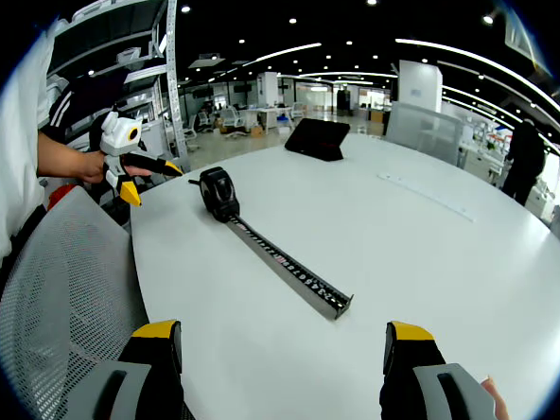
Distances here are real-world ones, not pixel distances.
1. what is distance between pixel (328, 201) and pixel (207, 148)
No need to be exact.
roughly 3767 mm
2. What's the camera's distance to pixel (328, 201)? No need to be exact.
roughly 378 mm
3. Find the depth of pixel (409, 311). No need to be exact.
roughly 172 mm
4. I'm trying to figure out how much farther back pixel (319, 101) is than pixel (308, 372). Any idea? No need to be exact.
roughly 5150 mm
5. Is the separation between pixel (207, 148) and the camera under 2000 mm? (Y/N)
N
